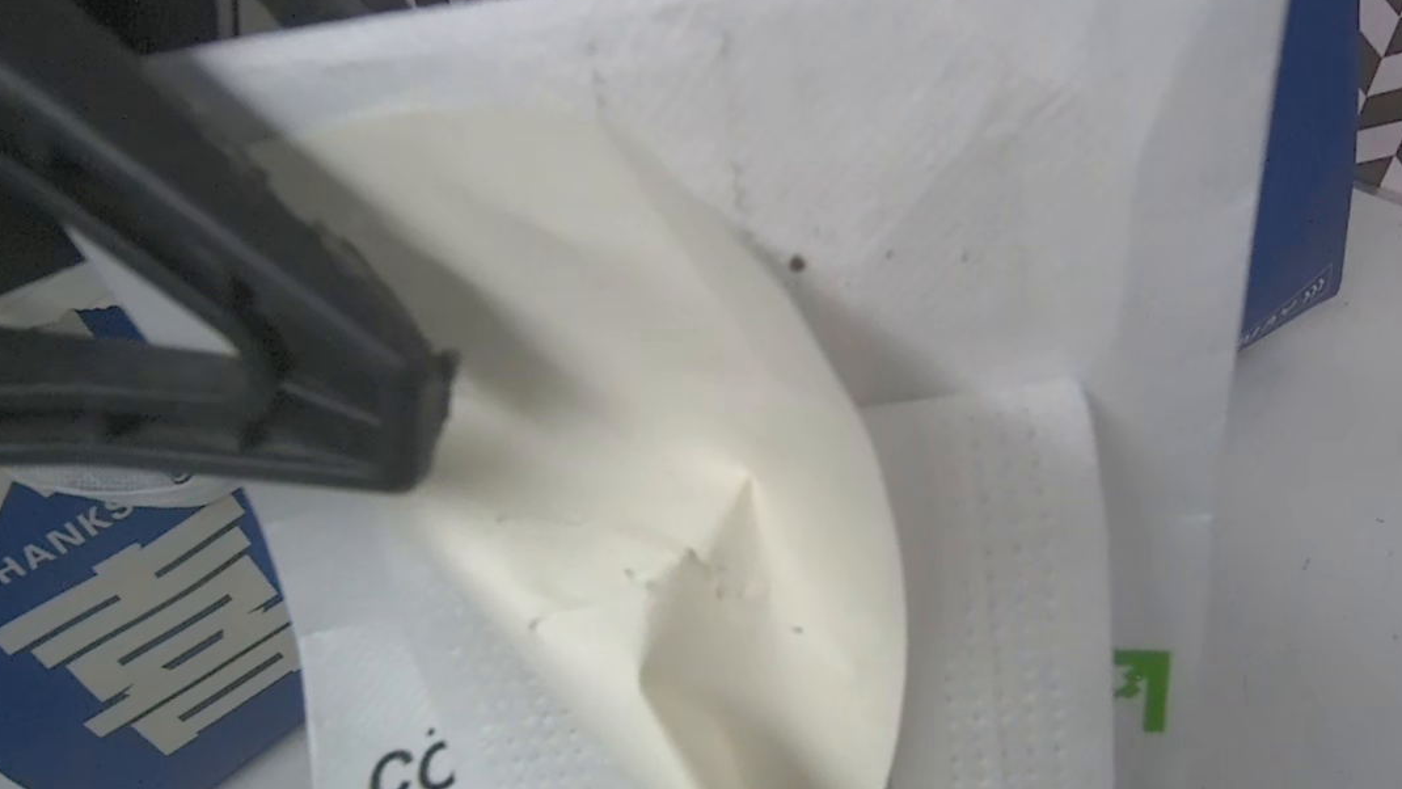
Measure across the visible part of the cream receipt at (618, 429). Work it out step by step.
True span ≈ 8.0 cm
Edges: (364, 116), (891, 766)
Apparent span = √((891 − 364)² + (766 − 116)²) = 837 px
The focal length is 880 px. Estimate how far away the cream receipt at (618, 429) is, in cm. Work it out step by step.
Depth = focal length × true span / apparent span = 880 × 8.0 / 837 = 8.4 cm
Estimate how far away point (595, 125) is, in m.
0.082
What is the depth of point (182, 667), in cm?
27.1
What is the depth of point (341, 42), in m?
0.083
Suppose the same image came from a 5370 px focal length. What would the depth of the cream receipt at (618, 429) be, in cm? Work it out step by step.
Depth = focal length × true span / apparent span = 5370 × 8.0 / 837 = 51.3 cm
